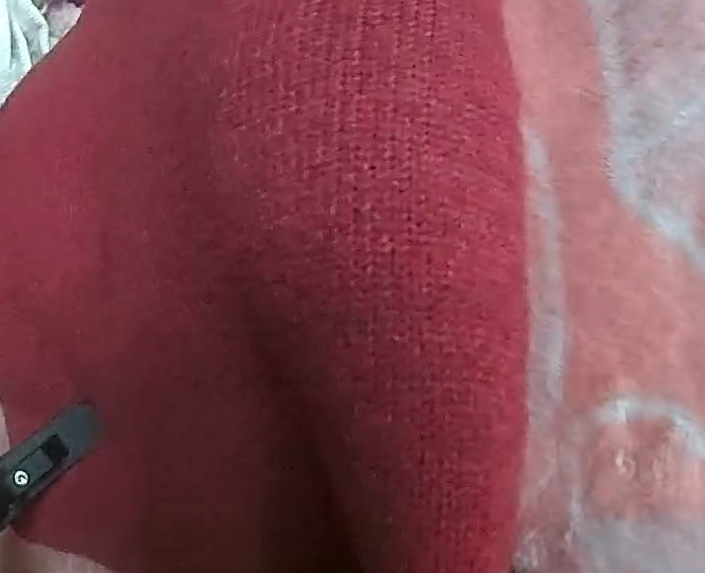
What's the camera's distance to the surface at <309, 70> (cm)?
Roughly 12.1 cm from the viewpoint.
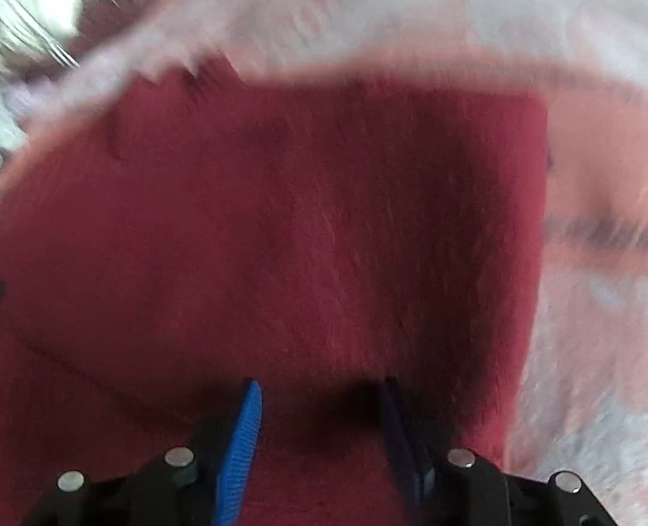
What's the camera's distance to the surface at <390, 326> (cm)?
Roughly 12.8 cm from the viewpoint.
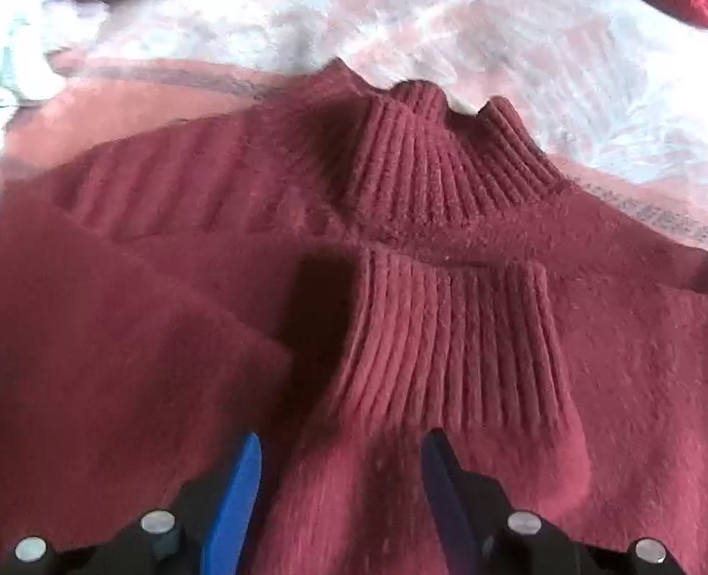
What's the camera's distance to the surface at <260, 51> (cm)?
Roughly 26.5 cm from the viewpoint.
